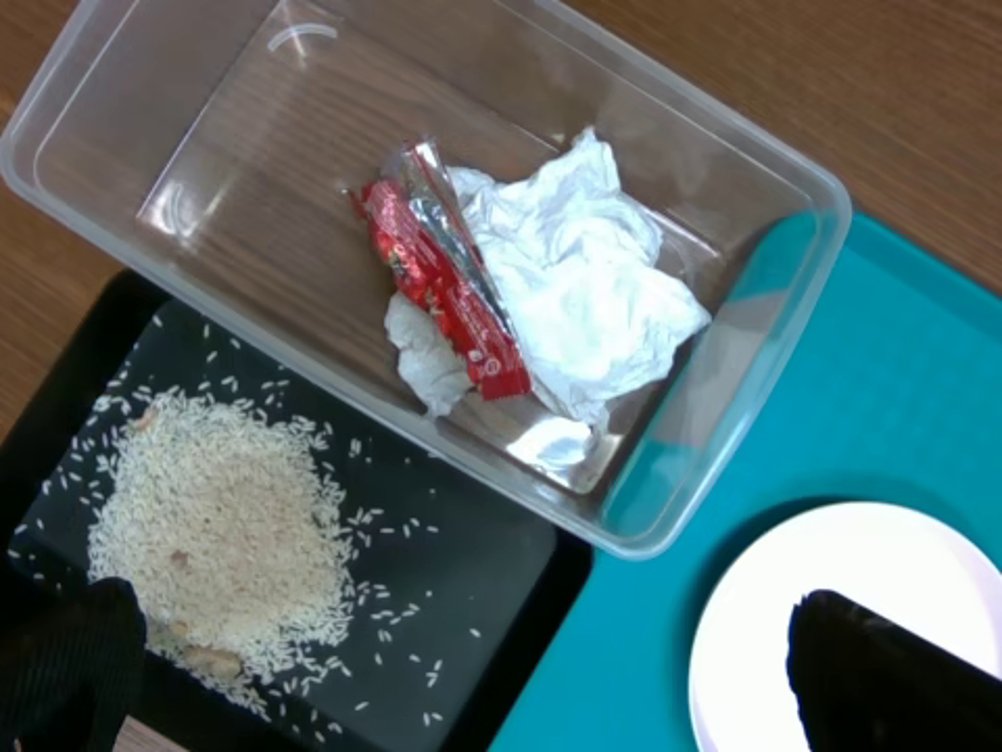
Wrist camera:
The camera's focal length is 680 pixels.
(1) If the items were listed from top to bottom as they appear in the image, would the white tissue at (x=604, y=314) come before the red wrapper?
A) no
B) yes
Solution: A
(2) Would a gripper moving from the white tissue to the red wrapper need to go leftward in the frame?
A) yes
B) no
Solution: A
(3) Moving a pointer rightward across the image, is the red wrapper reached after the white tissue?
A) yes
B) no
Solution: B
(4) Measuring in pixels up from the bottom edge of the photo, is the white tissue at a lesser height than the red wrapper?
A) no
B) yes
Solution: B
